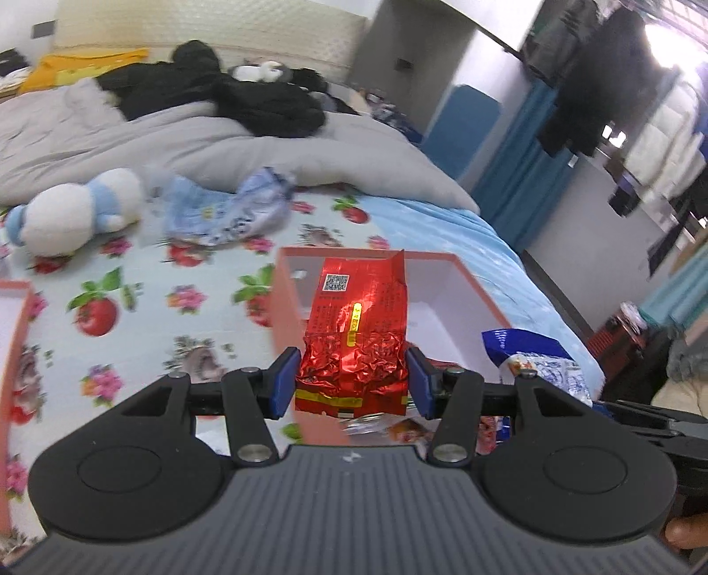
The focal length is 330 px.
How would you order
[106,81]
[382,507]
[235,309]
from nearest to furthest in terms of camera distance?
[382,507] → [235,309] → [106,81]

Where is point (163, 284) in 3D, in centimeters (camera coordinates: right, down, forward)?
(-28.6, 0.9, 44.0)

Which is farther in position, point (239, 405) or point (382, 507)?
point (239, 405)

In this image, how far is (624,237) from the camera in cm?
163.9

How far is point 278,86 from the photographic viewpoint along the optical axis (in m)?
0.929

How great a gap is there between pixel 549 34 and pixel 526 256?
1702mm

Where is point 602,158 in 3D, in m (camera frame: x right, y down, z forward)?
(1.648, -0.798, 1.634)

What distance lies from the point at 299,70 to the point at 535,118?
1686mm

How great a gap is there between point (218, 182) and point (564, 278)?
235.9cm

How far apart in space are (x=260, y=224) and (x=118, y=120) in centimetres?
54.0

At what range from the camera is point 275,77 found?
4.133 feet

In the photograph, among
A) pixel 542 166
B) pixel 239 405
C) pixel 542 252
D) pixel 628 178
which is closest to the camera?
pixel 239 405

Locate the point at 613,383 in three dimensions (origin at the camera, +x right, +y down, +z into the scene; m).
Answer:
(1.354, 0.550, 1.278)

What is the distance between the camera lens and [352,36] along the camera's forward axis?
5.330 feet

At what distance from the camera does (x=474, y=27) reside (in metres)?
1.403

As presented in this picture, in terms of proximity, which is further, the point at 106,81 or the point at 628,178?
the point at 628,178

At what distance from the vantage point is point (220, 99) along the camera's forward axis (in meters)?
0.747

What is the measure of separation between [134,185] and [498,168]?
2.475 m

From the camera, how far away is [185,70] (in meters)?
0.762

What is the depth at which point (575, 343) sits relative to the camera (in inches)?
28.08

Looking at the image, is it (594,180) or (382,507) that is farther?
(594,180)

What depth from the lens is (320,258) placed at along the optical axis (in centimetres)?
45.5

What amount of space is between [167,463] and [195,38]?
1.962 metres
